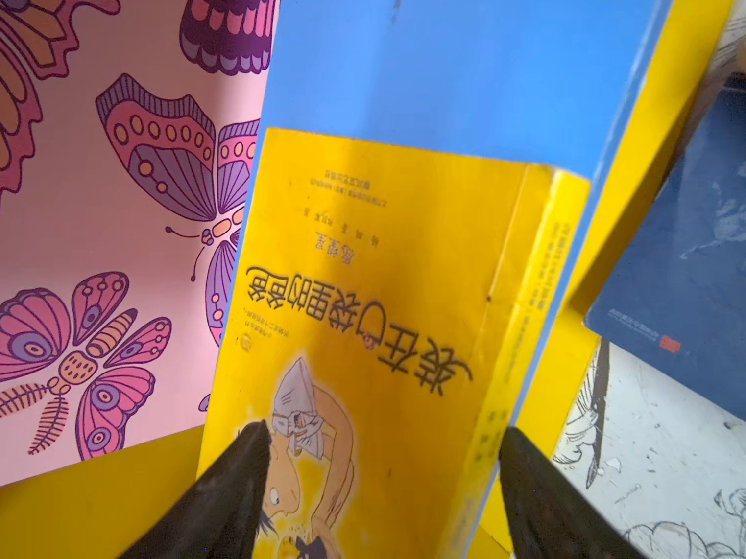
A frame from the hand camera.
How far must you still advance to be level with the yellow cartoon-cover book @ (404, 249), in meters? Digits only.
0.032

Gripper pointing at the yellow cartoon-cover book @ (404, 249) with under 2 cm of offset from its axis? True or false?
False.

